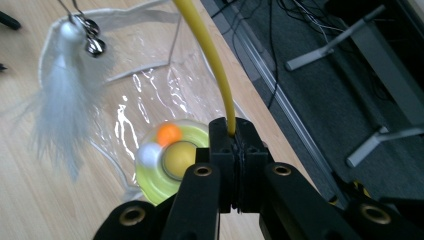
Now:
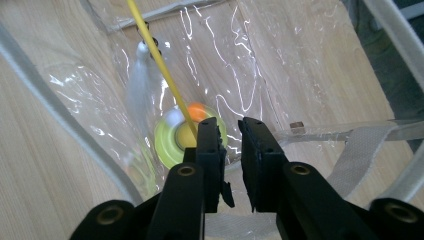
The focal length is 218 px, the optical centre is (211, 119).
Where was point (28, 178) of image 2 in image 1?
[23, 200]
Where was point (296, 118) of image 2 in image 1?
hidden
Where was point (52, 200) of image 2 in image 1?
[43, 214]
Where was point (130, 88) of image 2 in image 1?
[100, 128]
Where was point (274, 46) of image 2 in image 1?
[197, 93]
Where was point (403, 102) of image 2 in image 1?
[319, 122]
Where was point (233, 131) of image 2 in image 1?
hidden
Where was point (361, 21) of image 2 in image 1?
[278, 64]
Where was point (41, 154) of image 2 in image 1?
[33, 181]
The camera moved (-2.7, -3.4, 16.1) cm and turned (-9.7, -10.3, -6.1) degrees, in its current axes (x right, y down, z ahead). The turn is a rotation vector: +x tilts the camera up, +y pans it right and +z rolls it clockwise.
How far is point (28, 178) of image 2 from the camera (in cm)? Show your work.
In image 1: (23, 200)
Lens distortion: small
With the camera's turn undone = (23, 200) rotated by (9.7, 10.3, 6.1) degrees = (84, 138)
Disparity in x = 84 − 28 = 56 px
Pixels from centre = 84 − 211 = -127 px
Depth = (focal length × move right − pixels from centre × move ahead) ÷ disparity = (218 × (-2.7) − (-127) × 16.1) ÷ 56 = (-588.6 − (-2044.7)) ÷ 56 = 1456.1 ÷ 56 = 26.0 cm
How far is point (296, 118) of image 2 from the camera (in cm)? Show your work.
In image 1: hidden, so can't triangulate
Depth ≈ 33.2 cm
